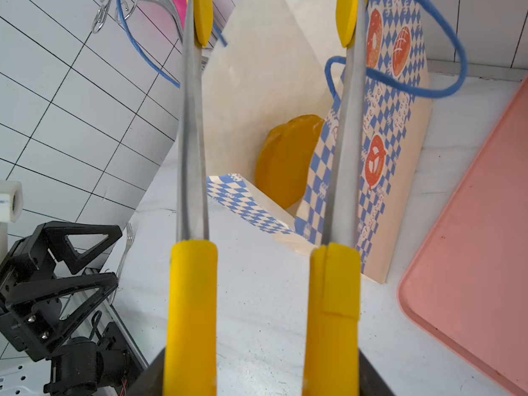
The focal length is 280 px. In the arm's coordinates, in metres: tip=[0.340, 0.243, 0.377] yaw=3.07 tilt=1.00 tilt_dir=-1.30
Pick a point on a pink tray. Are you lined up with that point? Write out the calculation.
Pink tray: pixel (489, 289)
Where the gripper would land if lowered straight down: (262, 360)
Gap right in the picture ~ 0.130 m
Gap up in the picture ~ 0.064 m
Picture right, in the arm's axes = (cos(yaw), sin(yaw)) = (cos(3.07), sin(3.07)) = (-0.997, 0.072)
Picture up, in the arm's axes = (-sin(yaw), cos(yaw)) = (-0.072, -0.997)
Move = gap right * picture right + gap up * picture up = 0.130 * (-0.997, 0.072) + 0.064 * (-0.072, -0.997) = (-0.134, -0.054) m
New position = tip + move = (0.340, 0.243) + (-0.134, -0.054) = (0.206, 0.189) m
Distance to move = sqrt((-0.134)**2 + (-0.054)**2) = 0.144 m
Lined up (within 0.02 m)? 0.144 >= 0.02, so no
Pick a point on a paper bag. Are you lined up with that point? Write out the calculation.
Paper bag: pixel (264, 84)
Where the gripper would land if lowered straight down: (262, 360)
Gap right in the picture ~ -0.088 m
Gap up in the picture ~ 0.322 m
Picture right, in the arm's axes = (cos(yaw), sin(yaw)) = (cos(3.07), sin(3.07)) = (-0.997, 0.072)
Picture up, in the arm's axes = (-sin(yaw), cos(yaw)) = (-0.072, -0.997)
Move = gap right * picture right + gap up * picture up = -0.088 * (-0.997, 0.072) + 0.322 * (-0.072, -0.997) = (0.065, -0.327) m
New position = tip + move = (0.340, 0.243) + (0.065, -0.327) = (0.405, -0.084) m
Distance to move = sqrt(0.065**2 + (-0.327)**2) = 0.333 m
Lined up (within 0.02 m)? 0.333 >= 0.02, so no
